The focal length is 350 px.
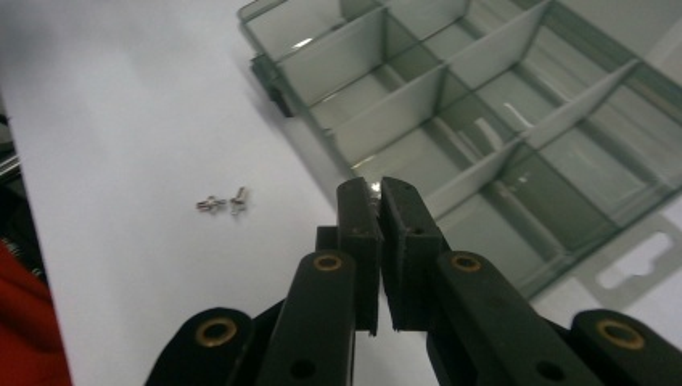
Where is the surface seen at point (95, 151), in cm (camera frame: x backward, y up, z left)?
(-21.7, 2.5, 15.3)

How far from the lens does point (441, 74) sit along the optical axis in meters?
0.162

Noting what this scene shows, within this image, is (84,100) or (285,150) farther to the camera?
(84,100)

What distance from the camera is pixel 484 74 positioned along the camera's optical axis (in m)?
0.189

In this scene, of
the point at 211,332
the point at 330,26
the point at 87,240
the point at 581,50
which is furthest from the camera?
the point at 330,26

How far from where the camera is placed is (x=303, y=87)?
0.190 m

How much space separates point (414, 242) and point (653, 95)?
0.503ft

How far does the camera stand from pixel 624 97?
184 mm

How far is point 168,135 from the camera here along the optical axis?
215 mm

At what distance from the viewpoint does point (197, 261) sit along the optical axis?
0.595 feet

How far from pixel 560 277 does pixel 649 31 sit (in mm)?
179

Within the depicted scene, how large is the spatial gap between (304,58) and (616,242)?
168mm

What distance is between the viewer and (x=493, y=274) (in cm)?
6.6

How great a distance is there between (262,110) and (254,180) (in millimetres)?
47

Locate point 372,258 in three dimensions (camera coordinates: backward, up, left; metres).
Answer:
(-0.075, -0.014, -0.007)

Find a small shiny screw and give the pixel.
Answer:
[372, 187]

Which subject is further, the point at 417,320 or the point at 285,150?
the point at 285,150

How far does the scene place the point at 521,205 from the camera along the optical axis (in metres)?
0.168
